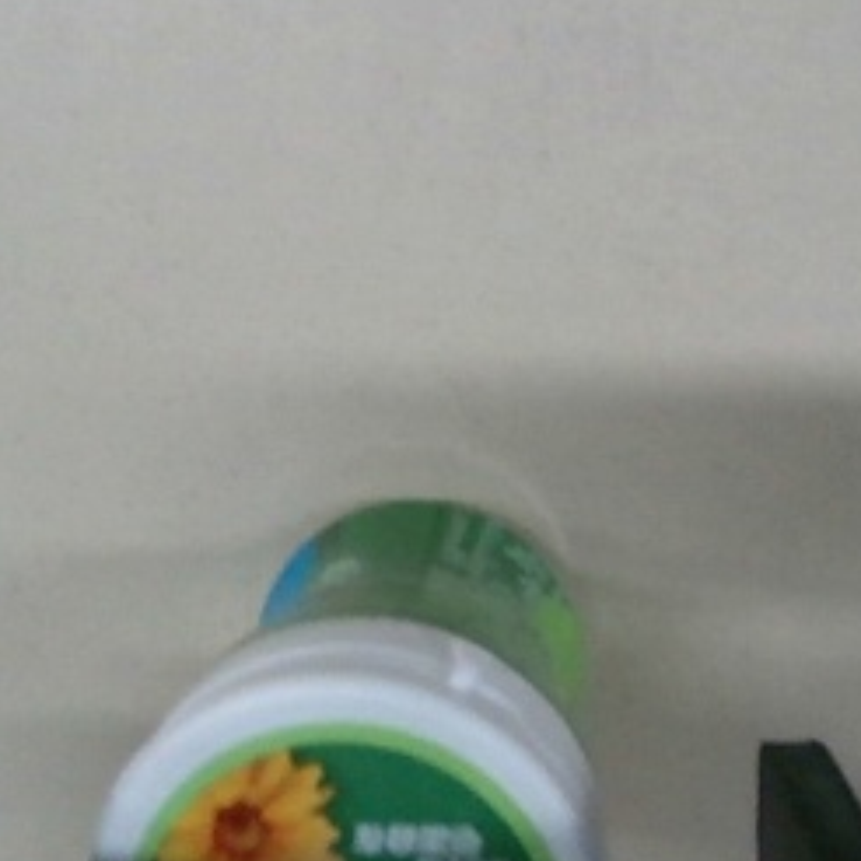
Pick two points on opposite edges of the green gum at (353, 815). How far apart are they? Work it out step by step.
Real size ≈ 5.2 cm
Opposite edges: (99, 815), (593, 815)
Apparent size = 593 - 99 = 494 px
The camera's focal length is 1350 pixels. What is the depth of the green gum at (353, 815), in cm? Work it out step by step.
Distance from the camera = focal length · real size / apparent size = 1350 · 5.2 / 494 = 14.2 cm
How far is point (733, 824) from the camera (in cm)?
22.0
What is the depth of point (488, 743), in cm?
13.7
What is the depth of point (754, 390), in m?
0.213
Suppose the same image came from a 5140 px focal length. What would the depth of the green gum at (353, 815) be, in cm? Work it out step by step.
Distance from the camera = focal length · real size / apparent size = 5140 · 5.2 / 494 = 54.1 cm
